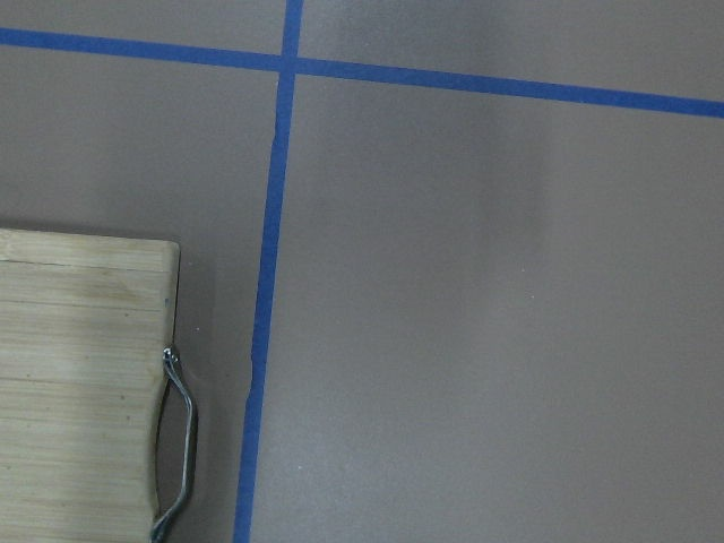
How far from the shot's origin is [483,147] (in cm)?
33.1

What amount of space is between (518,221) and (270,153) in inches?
6.36

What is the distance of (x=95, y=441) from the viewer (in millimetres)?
306

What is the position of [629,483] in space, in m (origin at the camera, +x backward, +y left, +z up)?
(-0.331, -0.169, -0.136)

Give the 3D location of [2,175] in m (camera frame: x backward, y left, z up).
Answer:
(-0.321, 0.222, 0.058)

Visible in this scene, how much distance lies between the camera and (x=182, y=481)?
1.050 ft

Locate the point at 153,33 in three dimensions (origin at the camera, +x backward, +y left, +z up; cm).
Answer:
(-32.5, 13.1, 14.7)

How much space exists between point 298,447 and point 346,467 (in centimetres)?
3.3

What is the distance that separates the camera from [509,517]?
329 millimetres

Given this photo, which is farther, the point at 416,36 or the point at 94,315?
the point at 416,36

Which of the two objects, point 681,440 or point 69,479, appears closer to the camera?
point 69,479

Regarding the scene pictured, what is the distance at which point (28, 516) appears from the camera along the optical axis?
30.4 centimetres

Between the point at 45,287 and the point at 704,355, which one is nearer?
the point at 45,287

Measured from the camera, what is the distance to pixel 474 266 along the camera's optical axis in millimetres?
330

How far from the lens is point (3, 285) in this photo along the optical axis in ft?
0.997

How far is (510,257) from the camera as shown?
1.085 ft

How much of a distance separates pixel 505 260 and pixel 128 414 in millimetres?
246

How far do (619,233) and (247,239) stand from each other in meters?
0.235

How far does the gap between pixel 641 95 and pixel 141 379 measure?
0.356 m

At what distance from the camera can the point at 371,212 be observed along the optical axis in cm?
32.8

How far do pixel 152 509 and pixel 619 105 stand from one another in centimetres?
38.0
